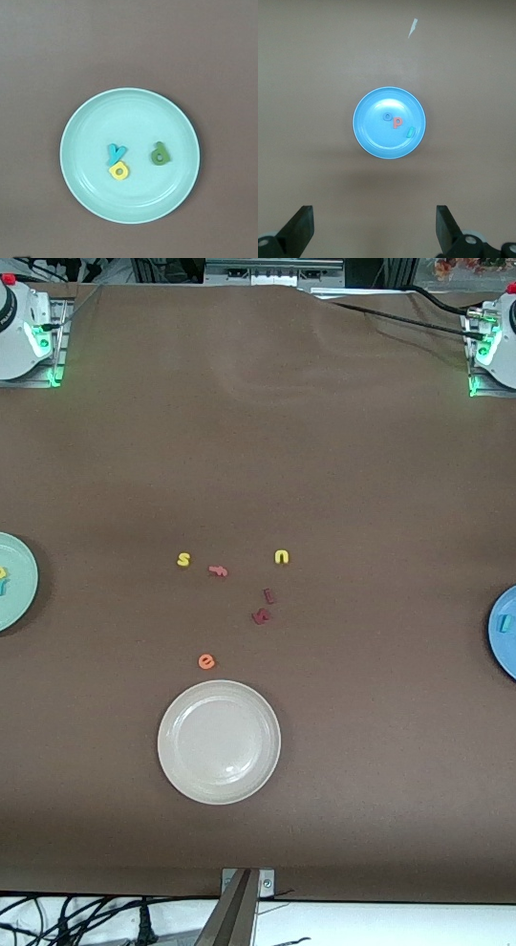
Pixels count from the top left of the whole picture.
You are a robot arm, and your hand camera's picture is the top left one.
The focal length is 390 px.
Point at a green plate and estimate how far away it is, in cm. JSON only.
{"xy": [134, 200], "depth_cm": 58.0}
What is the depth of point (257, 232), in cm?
59.1
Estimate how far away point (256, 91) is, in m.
0.556
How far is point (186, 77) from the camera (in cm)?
55.5
